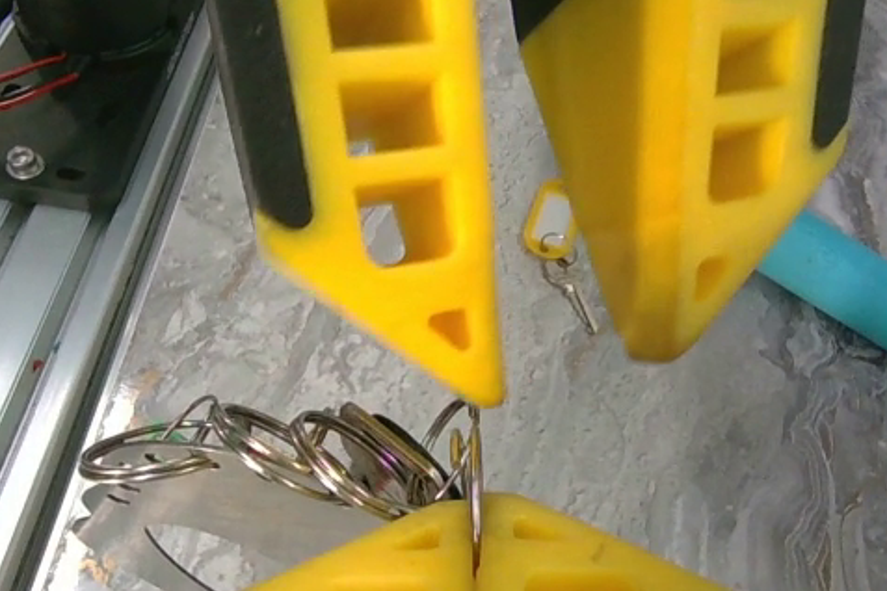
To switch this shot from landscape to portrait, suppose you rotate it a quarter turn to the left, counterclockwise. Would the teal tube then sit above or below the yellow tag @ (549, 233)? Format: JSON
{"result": "above"}
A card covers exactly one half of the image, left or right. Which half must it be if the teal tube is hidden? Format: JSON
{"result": "right"}
